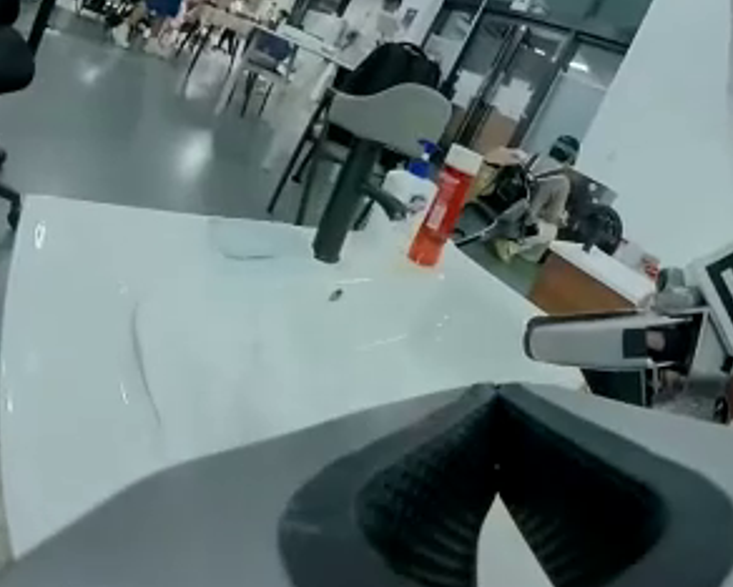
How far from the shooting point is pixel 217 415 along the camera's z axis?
28.9cm

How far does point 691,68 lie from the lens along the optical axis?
239.8 centimetres

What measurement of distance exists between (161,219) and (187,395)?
0.788 ft

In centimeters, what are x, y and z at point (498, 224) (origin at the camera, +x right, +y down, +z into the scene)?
(86.6, -44.6, 240.3)

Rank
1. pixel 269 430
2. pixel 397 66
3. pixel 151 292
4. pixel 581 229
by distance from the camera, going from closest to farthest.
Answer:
1. pixel 269 430
2. pixel 151 292
3. pixel 397 66
4. pixel 581 229

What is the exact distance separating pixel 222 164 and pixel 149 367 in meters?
2.122

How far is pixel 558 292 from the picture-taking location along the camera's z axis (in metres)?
1.358

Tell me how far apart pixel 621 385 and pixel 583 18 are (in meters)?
5.354

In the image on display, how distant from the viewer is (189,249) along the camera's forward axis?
42.8cm

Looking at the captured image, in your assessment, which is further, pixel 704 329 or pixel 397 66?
pixel 397 66

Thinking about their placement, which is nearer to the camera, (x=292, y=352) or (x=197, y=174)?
(x=292, y=352)

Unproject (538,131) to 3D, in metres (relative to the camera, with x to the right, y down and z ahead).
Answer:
(2.118, -2.026, 4.143)

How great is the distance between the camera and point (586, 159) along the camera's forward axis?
341.2 cm

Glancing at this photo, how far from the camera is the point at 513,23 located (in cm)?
417.4

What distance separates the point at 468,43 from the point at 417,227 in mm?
5673

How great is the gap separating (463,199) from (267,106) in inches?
136.68

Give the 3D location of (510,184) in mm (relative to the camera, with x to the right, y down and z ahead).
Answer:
(947, -718, 2335)

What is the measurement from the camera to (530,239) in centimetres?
238.5

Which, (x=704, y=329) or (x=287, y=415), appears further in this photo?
(x=287, y=415)

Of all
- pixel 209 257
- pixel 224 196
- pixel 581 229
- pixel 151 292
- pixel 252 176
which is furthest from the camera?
pixel 581 229

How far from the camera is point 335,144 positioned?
1.469m

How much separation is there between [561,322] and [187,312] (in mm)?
318

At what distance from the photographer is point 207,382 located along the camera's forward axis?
0.310 metres
